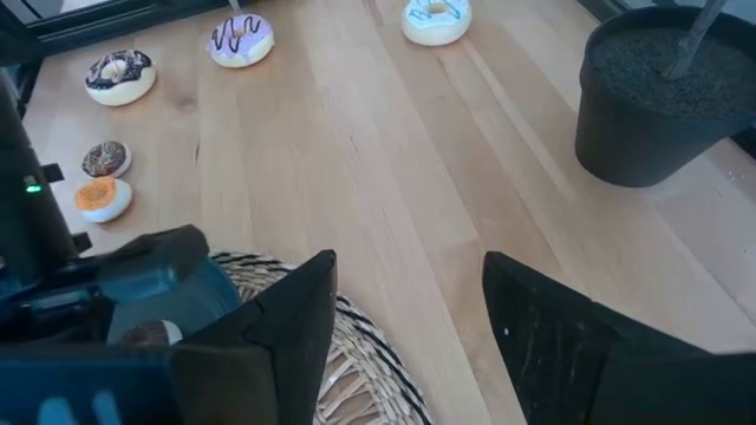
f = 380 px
With a tolerance of 5 centimetres, is the gripper pointed at the mini donut near <437, 19>? Nope.
From the tips of the fingers, how far forward along the approach axis is the mini donut near <437, 19>, in centimetres? A rough figure will do. Tell me briefly. The approach depth from the fingertips to the mini donut near <437, 19> is about 40 centimetres.
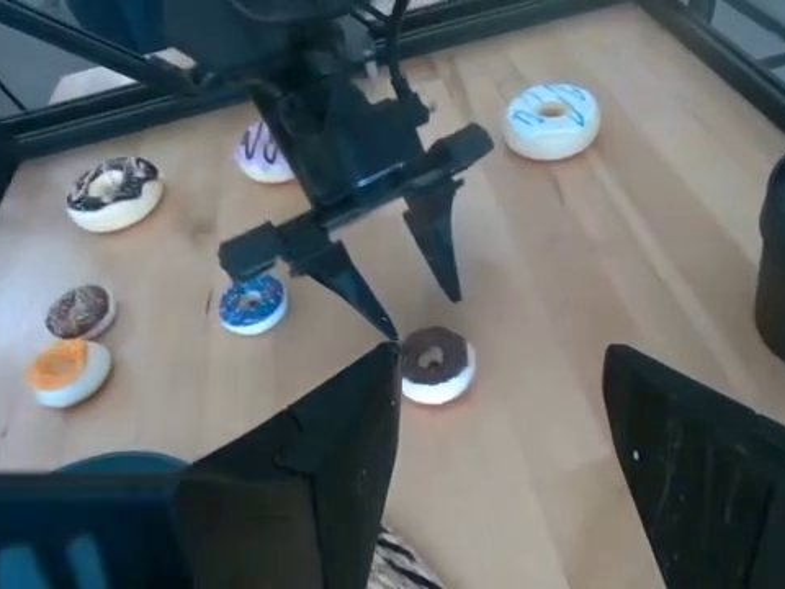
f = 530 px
From the tips of the fingers, how far forward along the approach axis is the white donut near <255, 152>, in centimetres? A rough figure will do. Tell me briefly. The approach depth from the fingertips to the white donut near <255, 152> is about 40 centimetres.
